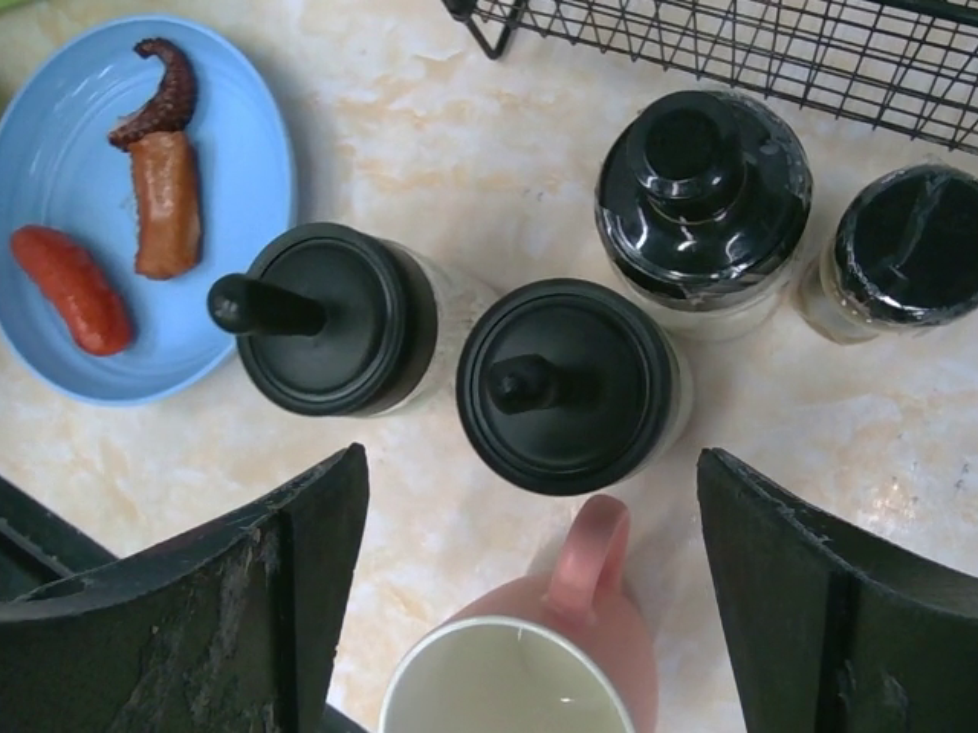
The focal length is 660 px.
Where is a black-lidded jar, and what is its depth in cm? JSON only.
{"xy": [703, 179], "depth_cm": 14.3}
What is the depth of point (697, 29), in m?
0.285
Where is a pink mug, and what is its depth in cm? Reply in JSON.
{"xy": [537, 665], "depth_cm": 26.1}
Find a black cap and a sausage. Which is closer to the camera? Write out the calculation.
Black cap: pixel (560, 329), depth ≈ 18.2 cm
Sausage: pixel (55, 260), depth ≈ 33.8 cm
Depths: 18.2 < 33.8
Closer: black cap
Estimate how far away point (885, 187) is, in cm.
16.6
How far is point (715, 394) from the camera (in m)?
0.279
